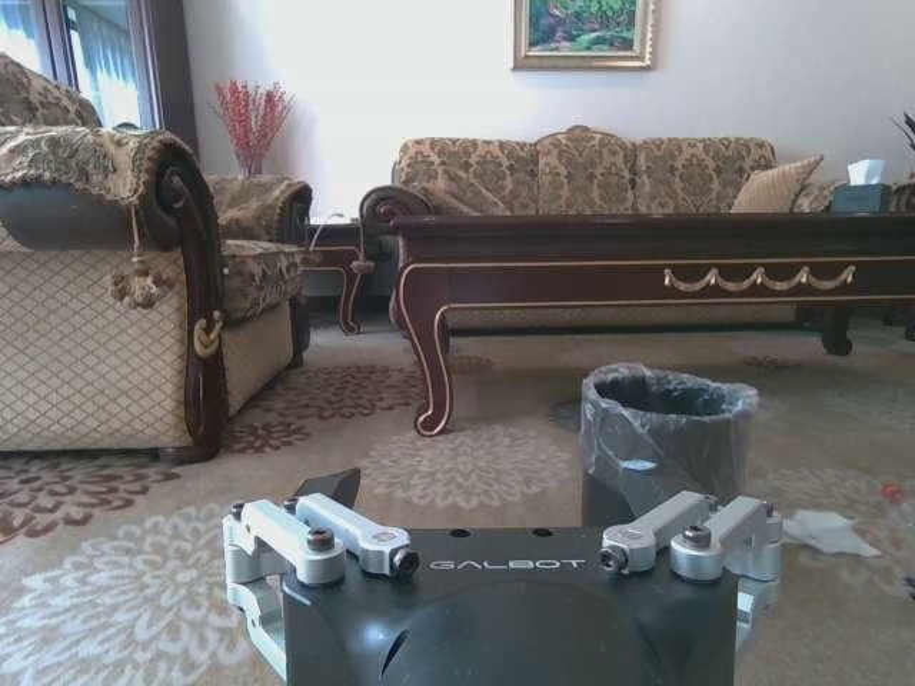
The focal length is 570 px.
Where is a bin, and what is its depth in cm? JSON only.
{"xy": [669, 436], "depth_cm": 67.7}
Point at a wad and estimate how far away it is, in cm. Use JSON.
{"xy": [831, 530], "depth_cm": 87.9}
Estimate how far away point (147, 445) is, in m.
1.148
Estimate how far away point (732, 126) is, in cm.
322.7
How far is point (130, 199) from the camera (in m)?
0.911
